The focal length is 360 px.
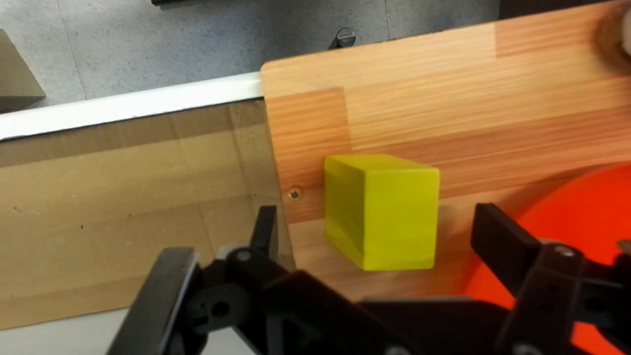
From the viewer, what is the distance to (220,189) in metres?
0.268

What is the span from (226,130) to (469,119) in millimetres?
159

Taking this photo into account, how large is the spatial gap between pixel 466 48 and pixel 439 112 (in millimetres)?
30

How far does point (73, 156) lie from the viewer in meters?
0.256

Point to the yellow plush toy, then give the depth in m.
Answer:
(400,219), 0.132 m

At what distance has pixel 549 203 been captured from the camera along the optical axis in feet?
0.582

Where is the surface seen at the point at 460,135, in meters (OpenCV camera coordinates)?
(0.068, -0.020, 0.171)

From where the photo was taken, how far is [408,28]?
26.90 inches

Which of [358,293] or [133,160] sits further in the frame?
[133,160]

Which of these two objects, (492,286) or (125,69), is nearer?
(492,286)

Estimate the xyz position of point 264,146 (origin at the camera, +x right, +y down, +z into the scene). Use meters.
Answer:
(-0.037, -0.023, 0.257)

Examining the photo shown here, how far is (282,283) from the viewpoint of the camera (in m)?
0.091

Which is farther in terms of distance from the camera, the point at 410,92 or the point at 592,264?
the point at 410,92

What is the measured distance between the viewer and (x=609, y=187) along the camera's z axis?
0.176 m

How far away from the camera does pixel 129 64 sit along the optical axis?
2.265ft

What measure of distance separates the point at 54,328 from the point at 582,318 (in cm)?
34.7

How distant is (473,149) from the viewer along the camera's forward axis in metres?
0.173

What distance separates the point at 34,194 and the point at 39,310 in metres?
0.101
